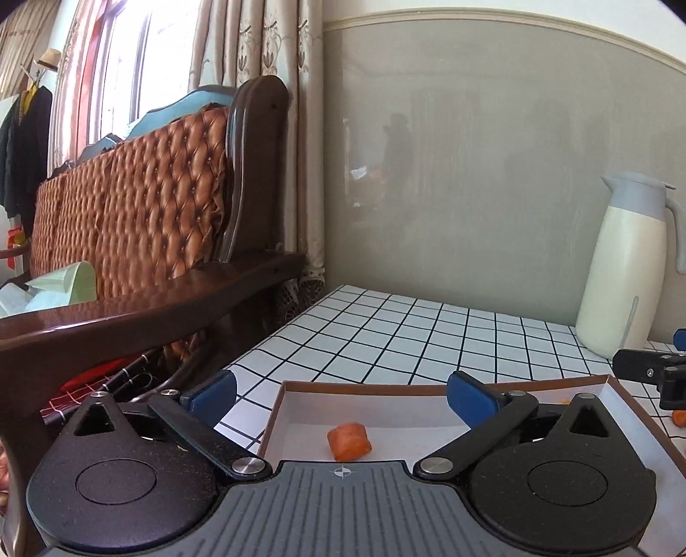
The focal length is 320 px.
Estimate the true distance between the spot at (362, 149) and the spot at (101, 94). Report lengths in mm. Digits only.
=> 1669
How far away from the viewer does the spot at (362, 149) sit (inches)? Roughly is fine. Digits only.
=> 22
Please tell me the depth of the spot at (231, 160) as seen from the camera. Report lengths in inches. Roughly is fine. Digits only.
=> 19
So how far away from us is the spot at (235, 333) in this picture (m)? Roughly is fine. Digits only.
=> 0.48
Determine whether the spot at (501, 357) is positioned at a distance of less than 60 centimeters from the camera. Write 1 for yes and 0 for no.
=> 1
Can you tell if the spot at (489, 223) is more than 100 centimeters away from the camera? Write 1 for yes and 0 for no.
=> 0
